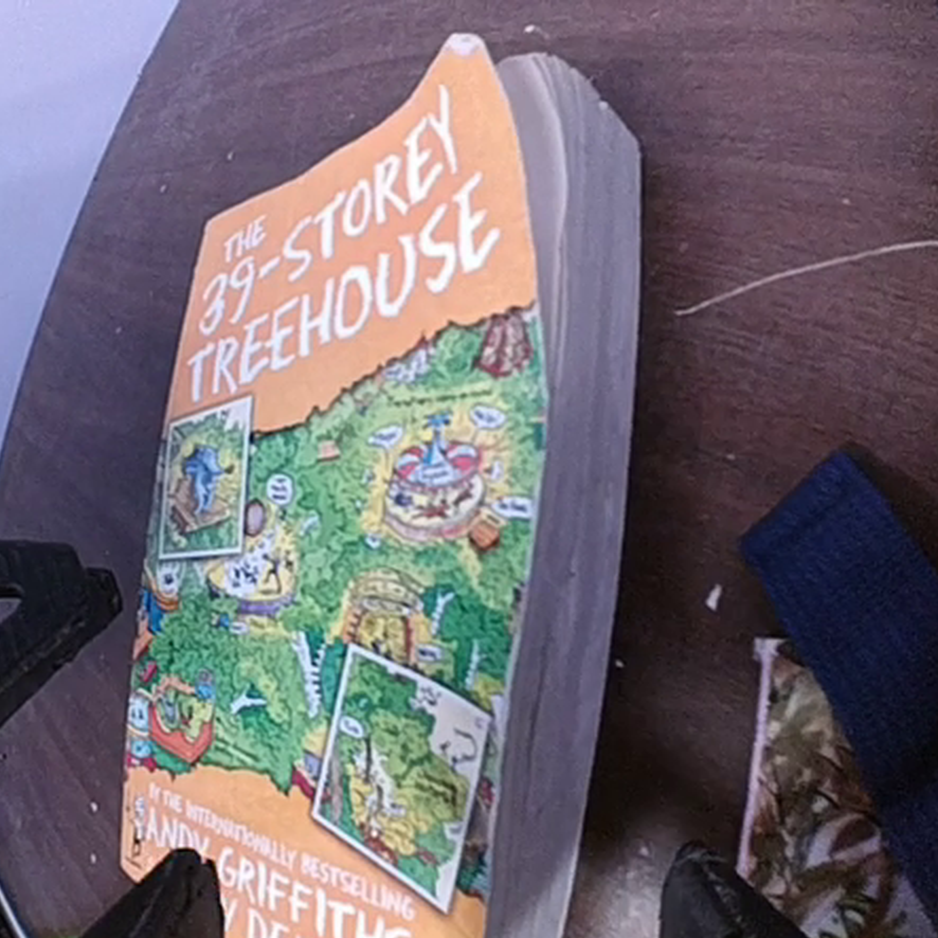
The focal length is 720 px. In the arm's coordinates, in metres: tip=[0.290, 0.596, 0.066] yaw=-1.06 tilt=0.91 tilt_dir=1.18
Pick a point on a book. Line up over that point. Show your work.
Book: pixel (384, 534)
Going straight down, the gripper lands at: (507, 863)
Error right in the image ≈ -0.023 m
Error up in the image ≈ 0.057 m
Image right, in the arm's axes = (cos(yaw), sin(yaw)) = (cos(-1.06), sin(-1.06)) = (0.489, -0.872)
Image up, in the arm's axes = (-sin(yaw), cos(yaw)) = (0.872, 0.489)
Move = error right · image right + error up · image up = -0.023 · (0.489, -0.872) + 0.057 · (0.872, 0.489) = (0.038, 0.048) m
Goal = tip + move = (0.290, 0.596) + (0.038, 0.048) = (0.328, 0.644) m
Length of the move = √(0.038² + 0.048²) = 0.061 m
Already lined up (within 0.02 m)? 0.061 ≥ 0.02, so no
